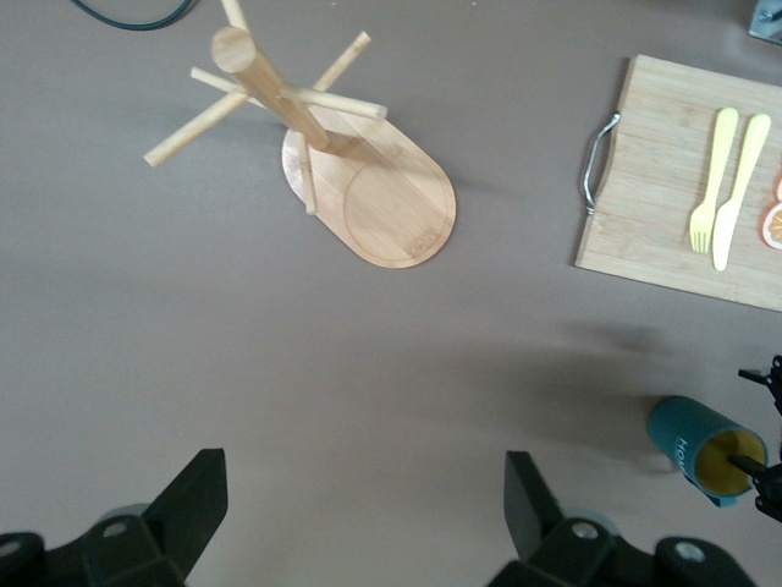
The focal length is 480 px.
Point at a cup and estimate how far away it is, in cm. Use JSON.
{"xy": [703, 446], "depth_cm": 53.5}
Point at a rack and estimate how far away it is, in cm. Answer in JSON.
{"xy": [391, 202], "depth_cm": 54.4}
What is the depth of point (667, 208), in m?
0.538
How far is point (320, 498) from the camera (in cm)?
61.1
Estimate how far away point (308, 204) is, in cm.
41.5
